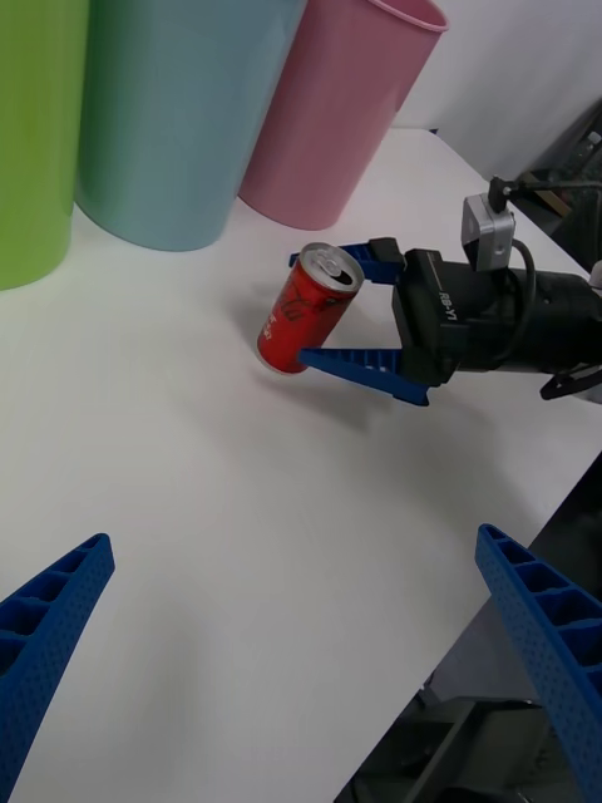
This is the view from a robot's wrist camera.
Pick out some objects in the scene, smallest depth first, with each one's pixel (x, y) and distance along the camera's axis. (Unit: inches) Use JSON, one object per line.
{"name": "green bin", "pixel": [43, 43], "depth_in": 10.4}
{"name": "light blue bin", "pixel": [178, 93], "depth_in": 13.7}
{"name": "pink bin", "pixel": [350, 67], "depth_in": 17.0}

